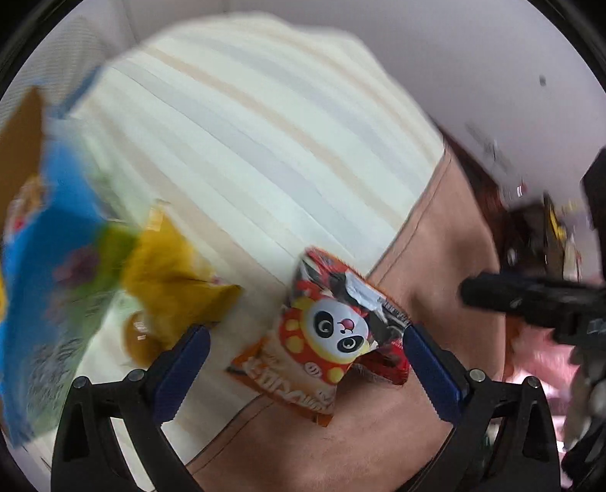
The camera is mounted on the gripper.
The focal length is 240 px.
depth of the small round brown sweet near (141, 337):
12.9 centimeters
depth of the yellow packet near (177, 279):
12.8 centimeters
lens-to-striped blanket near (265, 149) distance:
15.3 centimeters
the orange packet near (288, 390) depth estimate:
13.4 centimeters
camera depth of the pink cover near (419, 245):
16.5 centimeters
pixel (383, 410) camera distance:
14.9 centimeters
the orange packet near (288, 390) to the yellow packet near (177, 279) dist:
10.1 centimeters
